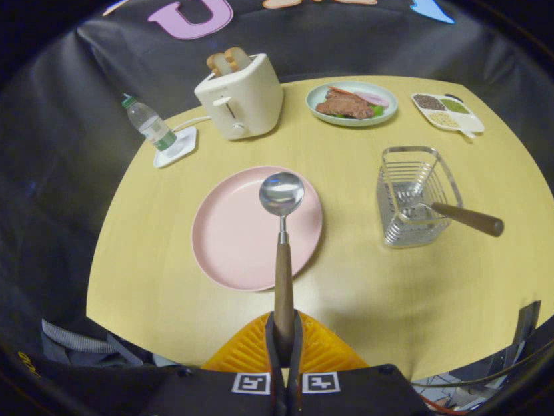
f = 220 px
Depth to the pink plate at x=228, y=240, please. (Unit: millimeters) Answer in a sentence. Relative to the camera, the pink plate at x=228, y=240 sits at a depth of 334 mm.
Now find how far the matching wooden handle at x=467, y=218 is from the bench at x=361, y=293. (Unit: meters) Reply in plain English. Straight-line distance, the bench at x=361, y=293 to the matching wooden handle at x=467, y=218: 0.168 m.
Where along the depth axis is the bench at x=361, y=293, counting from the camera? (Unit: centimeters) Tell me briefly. The bench at x=361, y=293 sits 23.5 cm from the camera.
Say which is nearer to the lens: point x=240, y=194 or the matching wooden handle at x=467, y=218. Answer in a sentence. Point x=240, y=194 and the matching wooden handle at x=467, y=218 differ in depth, and the closer of them is the matching wooden handle at x=467, y=218.
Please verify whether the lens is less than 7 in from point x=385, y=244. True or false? false
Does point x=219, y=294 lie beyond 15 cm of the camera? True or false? true
